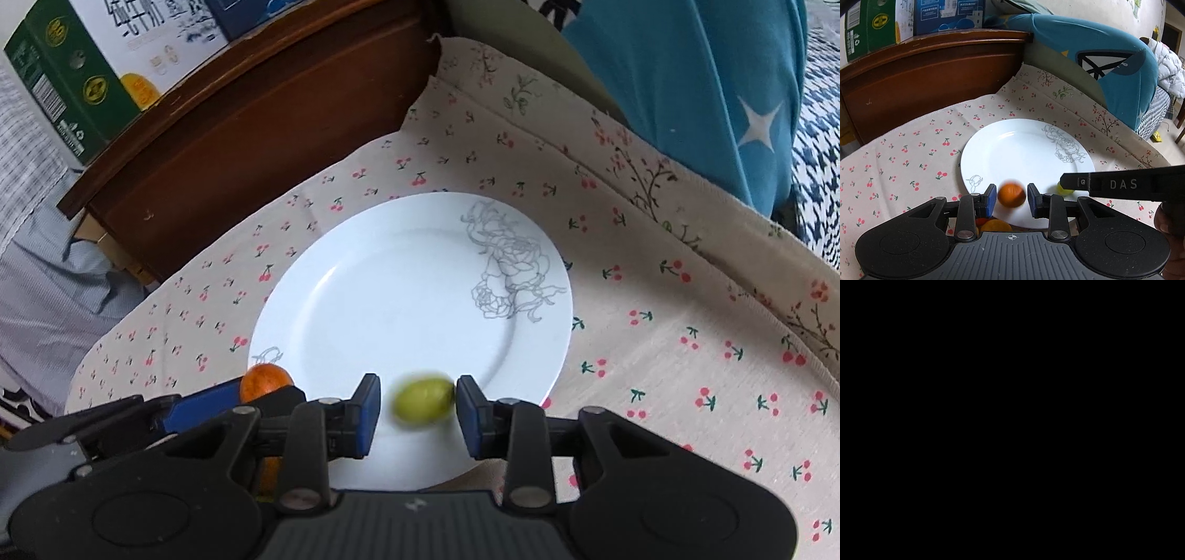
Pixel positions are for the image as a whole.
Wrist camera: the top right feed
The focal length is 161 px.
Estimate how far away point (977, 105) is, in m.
0.344
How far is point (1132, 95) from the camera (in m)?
0.199
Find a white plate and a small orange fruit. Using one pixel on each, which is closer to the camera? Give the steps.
White plate: pixel (1023, 151), depth ≈ 26.0 cm
Small orange fruit: pixel (1011, 195), depth ≈ 13.9 cm
Comparison: 13.9 < 26.0
Closer to the camera: small orange fruit
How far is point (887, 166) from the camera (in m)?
0.203
